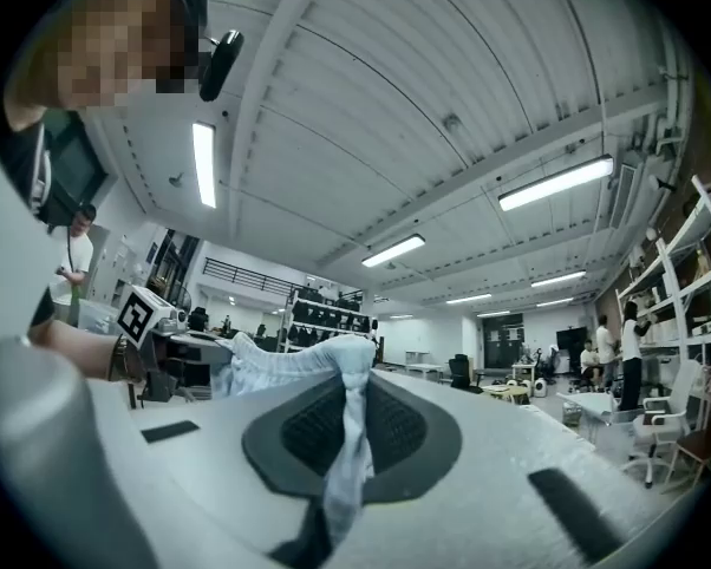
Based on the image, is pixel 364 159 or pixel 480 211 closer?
pixel 364 159

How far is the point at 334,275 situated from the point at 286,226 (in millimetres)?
1746

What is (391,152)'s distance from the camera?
4.792ft

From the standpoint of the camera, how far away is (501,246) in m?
2.560

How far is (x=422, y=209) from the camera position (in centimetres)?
189.6

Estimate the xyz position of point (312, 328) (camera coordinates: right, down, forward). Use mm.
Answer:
(-803, 828, 3216)

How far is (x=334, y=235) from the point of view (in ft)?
9.798

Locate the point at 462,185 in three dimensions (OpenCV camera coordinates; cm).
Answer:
(106.8, -98.3, 147.6)

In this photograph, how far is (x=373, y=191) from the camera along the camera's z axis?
1982mm

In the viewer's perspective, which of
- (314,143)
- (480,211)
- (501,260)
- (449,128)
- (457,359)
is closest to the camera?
(449,128)

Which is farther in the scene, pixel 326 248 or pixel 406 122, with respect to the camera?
pixel 326 248

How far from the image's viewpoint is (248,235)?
3.180 metres

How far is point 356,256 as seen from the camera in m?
3.562

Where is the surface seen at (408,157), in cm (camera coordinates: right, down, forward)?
(51.5, -124.4, 147.8)

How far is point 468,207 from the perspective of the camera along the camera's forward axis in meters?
1.945

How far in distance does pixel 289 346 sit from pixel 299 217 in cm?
215.6

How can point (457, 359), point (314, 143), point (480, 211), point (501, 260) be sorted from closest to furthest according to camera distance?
1. point (314, 143)
2. point (480, 211)
3. point (501, 260)
4. point (457, 359)

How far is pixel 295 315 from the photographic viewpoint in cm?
307.1

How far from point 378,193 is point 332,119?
98.1 centimetres

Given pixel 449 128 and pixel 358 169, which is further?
pixel 358 169

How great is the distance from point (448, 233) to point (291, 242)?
9.326 feet

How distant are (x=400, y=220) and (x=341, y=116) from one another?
135.7 centimetres

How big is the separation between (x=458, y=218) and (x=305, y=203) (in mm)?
2153
